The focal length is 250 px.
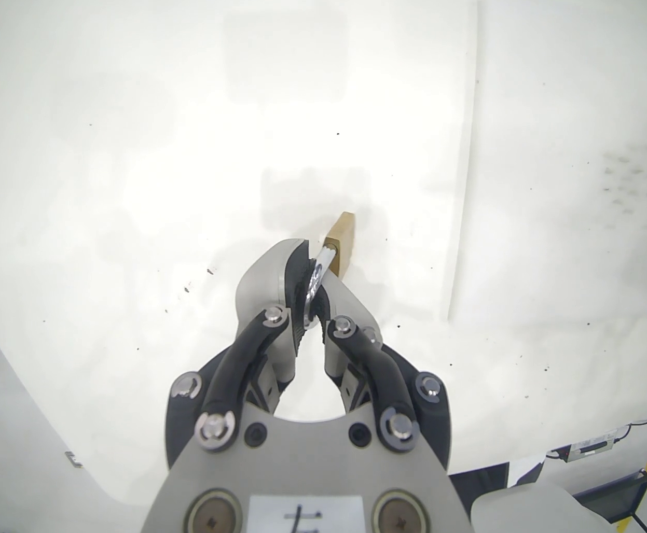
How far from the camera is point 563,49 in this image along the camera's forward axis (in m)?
0.128

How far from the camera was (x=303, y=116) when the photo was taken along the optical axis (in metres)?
0.142

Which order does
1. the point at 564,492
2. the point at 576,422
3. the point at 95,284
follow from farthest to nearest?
the point at 564,492
the point at 576,422
the point at 95,284

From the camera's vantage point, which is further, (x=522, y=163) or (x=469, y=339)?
(x=469, y=339)

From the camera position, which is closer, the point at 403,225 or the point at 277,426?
the point at 277,426

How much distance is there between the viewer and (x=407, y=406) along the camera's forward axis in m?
0.067

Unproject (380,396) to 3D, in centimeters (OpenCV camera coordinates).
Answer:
(1.6, 3.5, 6.8)

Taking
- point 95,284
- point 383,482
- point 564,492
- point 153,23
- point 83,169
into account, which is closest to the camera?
point 383,482

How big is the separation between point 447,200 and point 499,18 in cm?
10.3

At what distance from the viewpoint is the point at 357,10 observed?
12.5 centimetres

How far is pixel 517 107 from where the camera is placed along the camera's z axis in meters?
0.139

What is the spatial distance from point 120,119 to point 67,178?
5.7 centimetres

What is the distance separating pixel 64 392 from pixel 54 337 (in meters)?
0.063

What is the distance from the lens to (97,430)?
223mm

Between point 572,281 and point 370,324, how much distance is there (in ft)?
0.585

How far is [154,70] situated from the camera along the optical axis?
132mm

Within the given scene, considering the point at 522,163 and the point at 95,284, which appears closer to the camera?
the point at 522,163

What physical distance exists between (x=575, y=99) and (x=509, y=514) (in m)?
0.473

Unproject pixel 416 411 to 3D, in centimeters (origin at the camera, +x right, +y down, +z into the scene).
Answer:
(2.7, 4.2, 7.2)

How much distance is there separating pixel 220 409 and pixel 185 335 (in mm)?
153

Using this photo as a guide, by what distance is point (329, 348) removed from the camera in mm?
87

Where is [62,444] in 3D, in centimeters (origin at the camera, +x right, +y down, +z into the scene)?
(-28.2, 19.3, 23.3)

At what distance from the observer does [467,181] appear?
153mm
